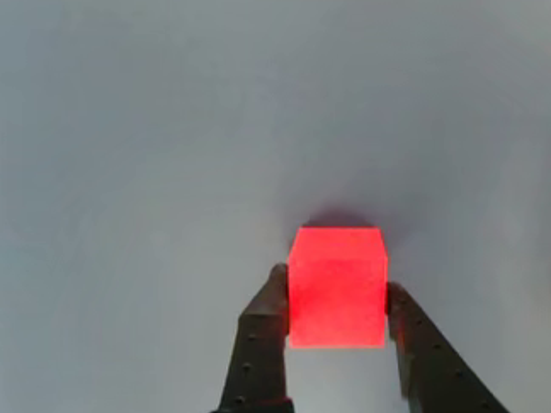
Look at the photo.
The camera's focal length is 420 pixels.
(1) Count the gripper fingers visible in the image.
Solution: There are two gripper fingers.
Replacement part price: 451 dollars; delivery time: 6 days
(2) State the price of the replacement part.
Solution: The replacement part costs 451 dollars.
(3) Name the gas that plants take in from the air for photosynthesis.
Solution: Plants take in carbon dioxide for photosynthesis.
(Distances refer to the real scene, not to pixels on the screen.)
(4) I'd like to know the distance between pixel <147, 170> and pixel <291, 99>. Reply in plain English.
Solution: Straight line: 2.2 inches.
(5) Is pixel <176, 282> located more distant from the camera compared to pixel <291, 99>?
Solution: Yep
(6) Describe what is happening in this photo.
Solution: A bright red block sits between the two dark fingers of a gripper. Behind it is a plain grey surface, with a small shadow beside the block. Nothing else stands out in the scene.
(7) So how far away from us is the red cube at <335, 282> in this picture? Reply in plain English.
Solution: Approximately 5.0 inches.
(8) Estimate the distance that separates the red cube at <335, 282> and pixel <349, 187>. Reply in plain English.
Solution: Around 1.3 inches, point to point.
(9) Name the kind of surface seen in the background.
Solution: A plain, smooth-looking grey surface
